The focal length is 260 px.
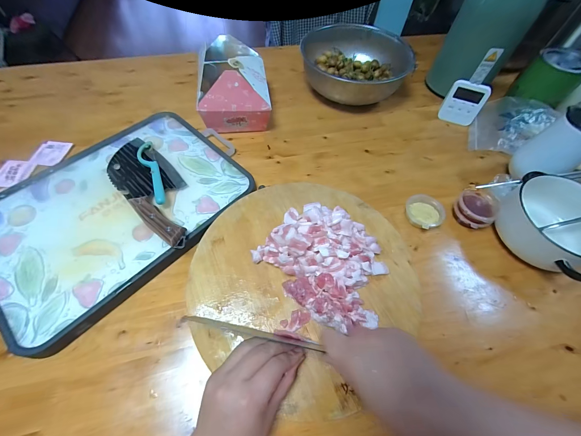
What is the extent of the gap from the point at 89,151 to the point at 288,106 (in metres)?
0.413

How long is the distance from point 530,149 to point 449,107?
0.603ft

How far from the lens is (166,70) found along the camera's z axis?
647mm

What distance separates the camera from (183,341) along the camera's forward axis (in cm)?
34.1

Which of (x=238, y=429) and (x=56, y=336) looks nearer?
(x=238, y=429)

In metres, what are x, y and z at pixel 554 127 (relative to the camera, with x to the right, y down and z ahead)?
(0.433, -0.149, 0.421)

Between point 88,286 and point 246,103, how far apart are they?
38.8cm

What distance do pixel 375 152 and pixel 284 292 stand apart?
0.349 meters

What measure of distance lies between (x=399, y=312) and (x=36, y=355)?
462 mm

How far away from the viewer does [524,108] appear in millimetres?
535

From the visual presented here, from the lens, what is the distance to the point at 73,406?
29.5 cm

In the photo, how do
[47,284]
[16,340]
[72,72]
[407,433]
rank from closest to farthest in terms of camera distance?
[407,433] < [16,340] < [47,284] < [72,72]

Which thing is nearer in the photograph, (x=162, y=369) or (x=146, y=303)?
(x=162, y=369)

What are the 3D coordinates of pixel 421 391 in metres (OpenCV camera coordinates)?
(0.108, 0.143, 0.211)

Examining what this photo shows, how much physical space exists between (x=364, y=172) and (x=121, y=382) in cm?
49.0

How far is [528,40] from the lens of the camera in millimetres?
656

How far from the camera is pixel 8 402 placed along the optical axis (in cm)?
29.9

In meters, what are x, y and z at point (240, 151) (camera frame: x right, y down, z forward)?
(-0.100, -0.134, 0.516)

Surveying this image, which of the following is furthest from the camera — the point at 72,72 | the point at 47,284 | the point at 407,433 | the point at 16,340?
the point at 72,72

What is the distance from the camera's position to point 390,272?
37.4 centimetres

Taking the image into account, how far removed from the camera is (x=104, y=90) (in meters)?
0.600

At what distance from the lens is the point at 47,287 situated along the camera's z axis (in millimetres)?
350

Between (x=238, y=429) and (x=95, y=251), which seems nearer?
(x=238, y=429)
